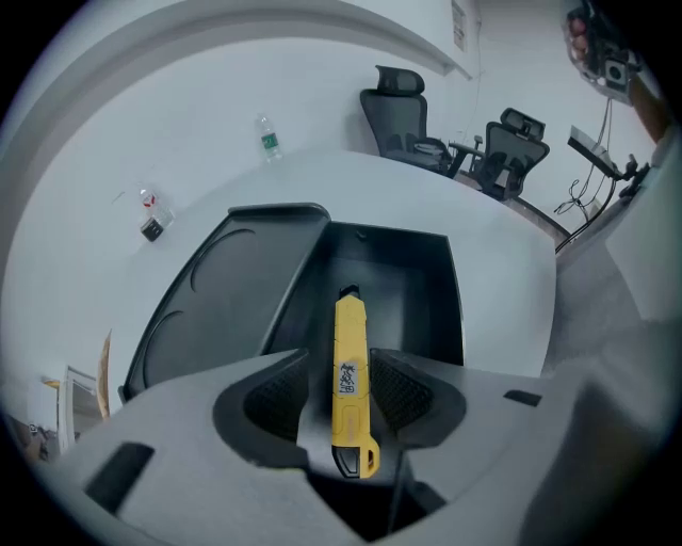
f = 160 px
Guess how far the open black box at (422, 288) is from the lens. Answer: 17.5 cm, roughly.
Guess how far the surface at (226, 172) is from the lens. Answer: 55.3 cm, roughly.
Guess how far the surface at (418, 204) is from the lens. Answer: 28.9 cm, roughly.
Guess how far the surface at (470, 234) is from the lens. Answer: 22.7 cm, roughly.
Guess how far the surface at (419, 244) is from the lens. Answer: 15.6 cm, roughly.
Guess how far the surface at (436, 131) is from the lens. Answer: 124.3 cm, roughly.
